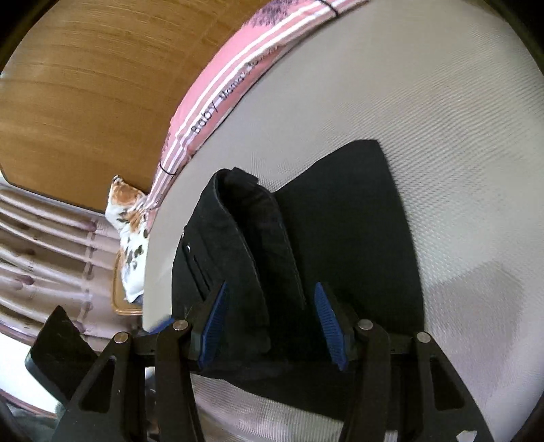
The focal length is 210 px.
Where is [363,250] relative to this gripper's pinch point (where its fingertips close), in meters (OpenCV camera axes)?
(0.060, -0.024, 0.001)

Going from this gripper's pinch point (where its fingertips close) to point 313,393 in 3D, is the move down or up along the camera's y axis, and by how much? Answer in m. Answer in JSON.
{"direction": "down", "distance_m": 0.090}

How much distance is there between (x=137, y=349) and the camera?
64mm

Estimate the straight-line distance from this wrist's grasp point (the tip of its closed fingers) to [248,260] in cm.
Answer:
3.1

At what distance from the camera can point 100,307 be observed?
901 mm

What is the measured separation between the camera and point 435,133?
0.104 m

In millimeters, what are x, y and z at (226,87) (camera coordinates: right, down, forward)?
(-87, -282, 337)

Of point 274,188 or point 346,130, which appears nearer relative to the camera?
point 346,130

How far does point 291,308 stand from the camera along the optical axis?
0.509ft

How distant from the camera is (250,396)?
17.2 cm

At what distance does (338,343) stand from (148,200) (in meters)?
0.818

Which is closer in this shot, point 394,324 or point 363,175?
point 394,324

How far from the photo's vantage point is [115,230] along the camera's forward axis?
1073mm

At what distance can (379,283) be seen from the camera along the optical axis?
0.382ft

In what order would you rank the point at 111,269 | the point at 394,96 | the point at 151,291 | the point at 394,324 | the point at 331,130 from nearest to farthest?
1. the point at 394,324
2. the point at 394,96
3. the point at 331,130
4. the point at 151,291
5. the point at 111,269

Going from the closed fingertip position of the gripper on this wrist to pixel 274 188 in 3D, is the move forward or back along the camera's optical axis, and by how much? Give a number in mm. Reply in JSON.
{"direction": "forward", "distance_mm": 97}

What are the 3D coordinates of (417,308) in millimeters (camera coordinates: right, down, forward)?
(86, 46, 96)

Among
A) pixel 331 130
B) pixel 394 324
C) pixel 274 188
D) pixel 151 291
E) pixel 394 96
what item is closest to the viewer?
pixel 394 324

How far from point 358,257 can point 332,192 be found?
5.6 cm

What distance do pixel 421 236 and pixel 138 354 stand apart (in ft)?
0.525

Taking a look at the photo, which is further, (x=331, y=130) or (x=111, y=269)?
(x=111, y=269)

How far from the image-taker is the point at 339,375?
4.52 inches

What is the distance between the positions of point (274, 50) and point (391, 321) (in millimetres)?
420

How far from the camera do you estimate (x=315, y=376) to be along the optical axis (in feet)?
0.419

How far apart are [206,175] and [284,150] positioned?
0.744 feet

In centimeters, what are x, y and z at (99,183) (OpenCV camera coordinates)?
(-88.4, -24.4, 79.5)

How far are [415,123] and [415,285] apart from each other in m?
0.120
